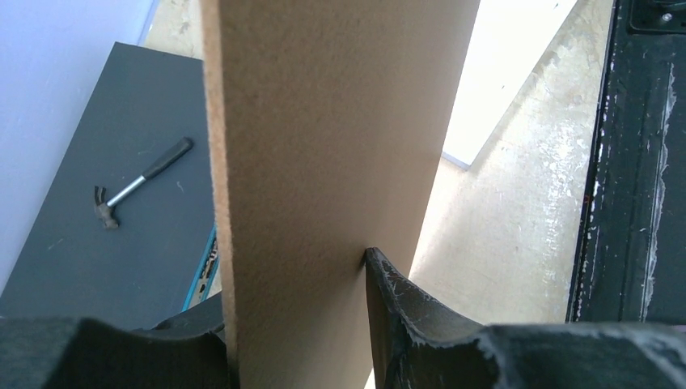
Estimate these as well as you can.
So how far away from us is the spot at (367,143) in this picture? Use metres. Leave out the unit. 0.107
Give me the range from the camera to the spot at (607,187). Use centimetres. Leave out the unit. 40.4
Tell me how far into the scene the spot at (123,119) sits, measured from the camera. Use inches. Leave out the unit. 20.2
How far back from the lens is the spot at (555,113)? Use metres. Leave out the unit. 0.435
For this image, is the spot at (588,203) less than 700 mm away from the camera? yes
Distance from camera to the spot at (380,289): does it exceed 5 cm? yes
